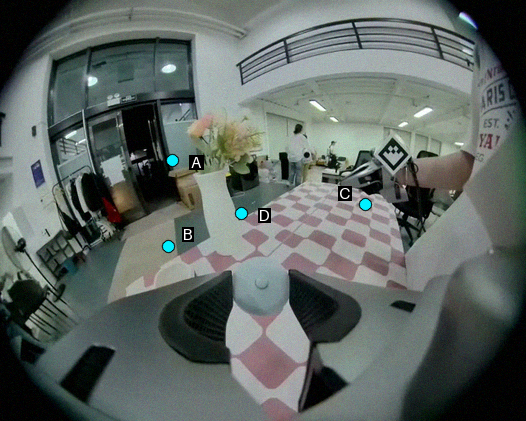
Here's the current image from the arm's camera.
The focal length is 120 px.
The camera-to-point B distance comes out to 1.42 m.
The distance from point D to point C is 1.82 m.
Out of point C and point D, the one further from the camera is point D.
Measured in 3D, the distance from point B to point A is 2.06 m.
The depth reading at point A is 2.38 m.
